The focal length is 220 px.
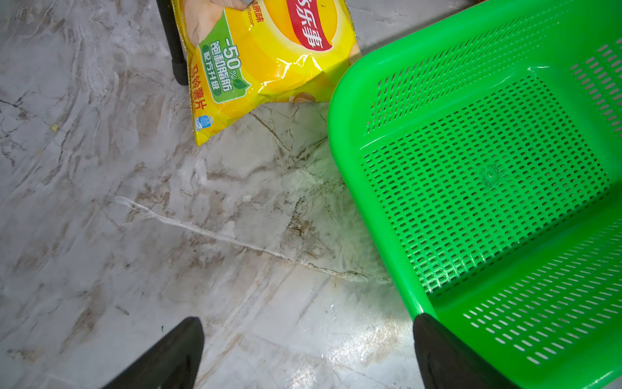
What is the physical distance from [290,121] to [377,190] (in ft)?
0.42

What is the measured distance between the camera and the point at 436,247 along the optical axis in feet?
0.79

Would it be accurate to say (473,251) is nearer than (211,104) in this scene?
No

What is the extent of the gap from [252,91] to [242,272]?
0.559 ft

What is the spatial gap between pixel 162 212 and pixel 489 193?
14.66 inches

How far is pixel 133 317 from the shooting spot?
0.22 m

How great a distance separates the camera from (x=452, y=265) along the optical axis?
0.24m

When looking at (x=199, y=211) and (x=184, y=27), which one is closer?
(x=184, y=27)

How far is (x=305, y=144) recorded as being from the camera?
0.26 metres

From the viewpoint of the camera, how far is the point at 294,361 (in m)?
0.22

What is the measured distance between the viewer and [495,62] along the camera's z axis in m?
0.24

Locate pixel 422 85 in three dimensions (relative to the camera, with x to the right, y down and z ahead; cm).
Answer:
(11.6, -11.0, 21.9)

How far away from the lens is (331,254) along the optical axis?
241 mm

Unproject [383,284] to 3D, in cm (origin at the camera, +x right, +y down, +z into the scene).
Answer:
(8.3, 8.4, 23.8)

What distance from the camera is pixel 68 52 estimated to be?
27.0 cm

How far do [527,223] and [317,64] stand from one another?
283 mm

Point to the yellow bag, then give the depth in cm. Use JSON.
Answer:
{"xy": [269, 51], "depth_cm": 19.1}

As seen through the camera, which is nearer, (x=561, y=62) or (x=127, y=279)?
(x=127, y=279)
